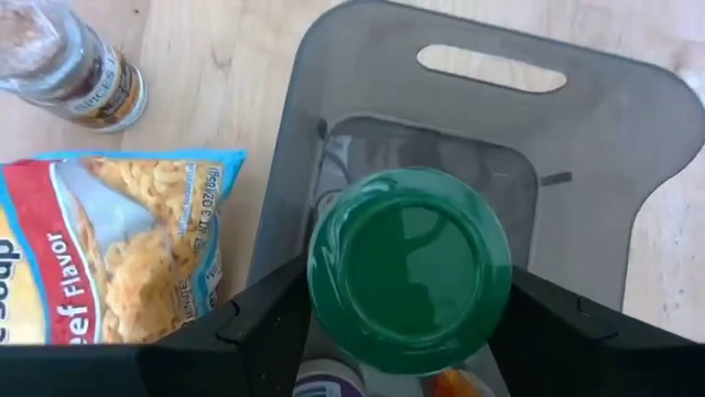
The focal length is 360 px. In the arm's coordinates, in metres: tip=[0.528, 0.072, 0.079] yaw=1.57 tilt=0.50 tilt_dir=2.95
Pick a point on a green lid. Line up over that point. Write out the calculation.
Green lid: pixel (410, 270)
Going straight down, the gripper lands at: (388, 264)
Gap right in the picture ≈ -0.002 m
Gap up in the picture ≈ -0.001 m
Picture right, in the arm's axes = (cos(yaw), sin(yaw)) = (cos(1.57), sin(1.57)) = (0.001, 1.000)
Picture up, in the arm's axes = (-sin(yaw), cos(yaw)) = (-1.000, 0.001)
Move = gap right * picture right + gap up * picture up = -0.002 * (0.001, 1.000) + (-0.001) * (-1.000, 0.001) = (0.001, -0.002) m
Target = tip + move = (0.528, 0.072) + (0.001, -0.002) = (0.529, 0.070) m
Length of the move = sqrt(0.001^2 + (-0.002)^2) = 0.002 m
Lined up already (within 0.02 m)? 0.002 < 0.02, so yes
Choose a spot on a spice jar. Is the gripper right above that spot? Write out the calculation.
Spice jar: pixel (76, 72)
Going straight down, the gripper lands at: (388, 264)
Gap right in the picture ≈ -0.115 m
Gap up in the picture ≈ 0.073 m
Picture right, in the arm's axes = (cos(yaw), sin(yaw)) = (cos(1.57), sin(1.57)) = (0.001, 1.000)
Picture up, in the arm's axes = (-sin(yaw), cos(yaw)) = (-1.000, 0.001)
Move = gap right * picture right + gap up * picture up = -0.115 * (0.001, 1.000) + 0.073 * (-1.000, 0.001) = (-0.073, -0.115) m
Target = tip + move = (0.528, 0.072) + (-0.073, -0.115) = (0.455, -0.043) m
Length of the move = sqrt((-0.073)^2 + (-0.115)^2) = 0.136 m
Lined up (within 0.02 m)? 0.136 >= 0.02, so no
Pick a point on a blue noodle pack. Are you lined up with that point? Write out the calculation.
Blue noodle pack: pixel (110, 254)
Going straight down, the gripper lands at: (388, 264)
Gap right in the picture ≈ -0.096 m
Gap up in the picture ≈ 0.003 m
Picture right, in the arm's axes = (cos(yaw), sin(yaw)) = (cos(1.57), sin(1.57)) = (0.001, 1.000)
Picture up, in the arm's axes = (-sin(yaw), cos(yaw)) = (-1.000, 0.001)
Move = gap right * picture right + gap up * picture up = -0.096 * (0.001, 1.000) + 0.003 * (-1.000, 0.001) = (-0.003, -0.096) m
Target = tip + move = (0.528, 0.072) + (-0.003, -0.096) = (0.525, -0.024) m
Length of the move = sqrt((-0.003)^2 + (-0.096)^2) = 0.096 m
Lined up (within 0.02 m)? 0.096 >= 0.02, so no
